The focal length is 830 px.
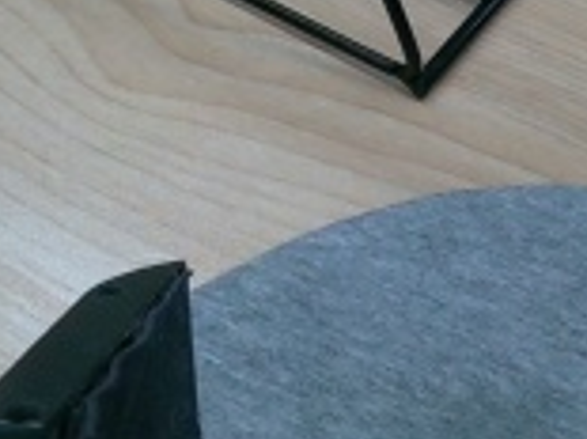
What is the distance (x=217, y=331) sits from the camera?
0.15 metres

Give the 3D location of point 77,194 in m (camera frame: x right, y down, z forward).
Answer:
(-0.044, -0.005, 0.177)

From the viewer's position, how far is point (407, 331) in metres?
0.15

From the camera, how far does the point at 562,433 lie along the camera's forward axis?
0.13 m

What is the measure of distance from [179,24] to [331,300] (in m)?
0.09

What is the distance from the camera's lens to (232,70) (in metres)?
0.19

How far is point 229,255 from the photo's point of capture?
0.17 meters

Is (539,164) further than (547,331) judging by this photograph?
Yes

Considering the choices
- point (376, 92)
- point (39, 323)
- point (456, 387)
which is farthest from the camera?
point (376, 92)

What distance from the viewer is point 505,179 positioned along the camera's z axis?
0.17 m

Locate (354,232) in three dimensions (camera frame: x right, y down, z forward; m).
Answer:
(0.012, 0.003, 0.158)

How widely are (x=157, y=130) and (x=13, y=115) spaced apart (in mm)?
32

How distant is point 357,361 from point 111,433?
0.07 m

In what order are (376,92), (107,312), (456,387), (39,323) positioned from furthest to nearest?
1. (376,92)
2. (39,323)
3. (456,387)
4. (107,312)

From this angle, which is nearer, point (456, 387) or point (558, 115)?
point (456, 387)

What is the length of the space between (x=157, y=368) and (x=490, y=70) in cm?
12.6

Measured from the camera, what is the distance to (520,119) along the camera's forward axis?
0.583 feet

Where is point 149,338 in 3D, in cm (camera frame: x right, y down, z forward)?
(-1.4, 1.2, 8.5)

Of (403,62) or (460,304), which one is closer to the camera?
(460,304)

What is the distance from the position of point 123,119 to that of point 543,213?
0.09 m

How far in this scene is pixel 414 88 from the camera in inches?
7.19

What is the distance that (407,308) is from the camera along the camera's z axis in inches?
5.85

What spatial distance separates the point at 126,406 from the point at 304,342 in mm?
70
